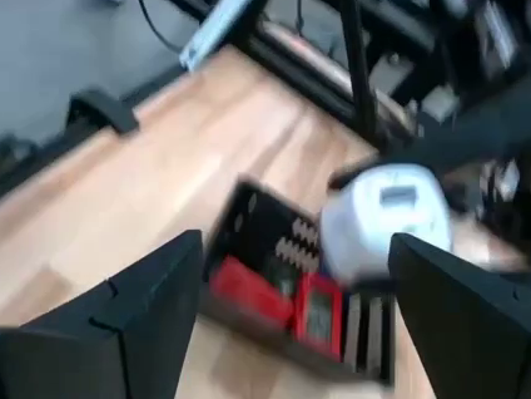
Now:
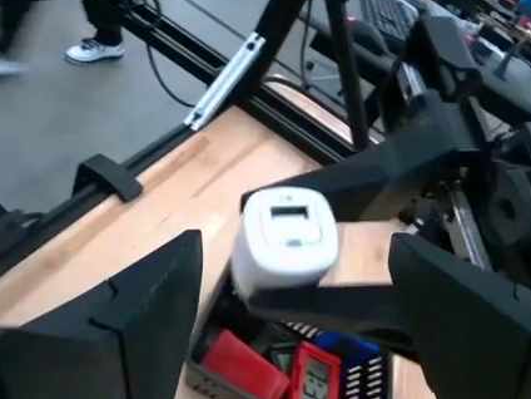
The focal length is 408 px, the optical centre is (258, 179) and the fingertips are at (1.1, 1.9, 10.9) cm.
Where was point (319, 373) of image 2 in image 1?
[323, 301]
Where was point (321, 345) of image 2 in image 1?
[324, 276]
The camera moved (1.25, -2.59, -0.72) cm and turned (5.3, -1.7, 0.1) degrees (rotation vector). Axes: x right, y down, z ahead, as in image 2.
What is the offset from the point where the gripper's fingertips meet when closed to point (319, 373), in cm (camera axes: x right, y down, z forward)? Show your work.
Match in image 1: (323, 301)
Lens distortion: small
Corrected for the turn = (323, 301) rotated by (-5.3, 1.7, -0.1) degrees = (338, 344)
Shift in y = 344 - 373 = -29 px
Pixels from centre = 344 - 179 = 165 px
Depth = (focal length * move down - pixels from centre * move ahead) / shift = (408 * (-2.59) - 165 * (-0.72)) / (-29) = (-1056.72 - (-118.8)) / (-29) = -937.92 / (-29) = 32.3 cm
Right of the camera = (x - centre x) * depth / focal length = (319 - 258) * 32.3 / 408 = 4.8 cm
Down from the camera = (y - centre y) * depth / focal length = (373 - 179) * 32.3 / 408 = 15.4 cm
From the fingertips = (right, down, depth) - fingertips = (4.8, 15.4, 32.3) - (1.1, 1.9, 10.9) = (3.7, 13.5, 21.4) cm
Would the fingertips close on that exact spot? no
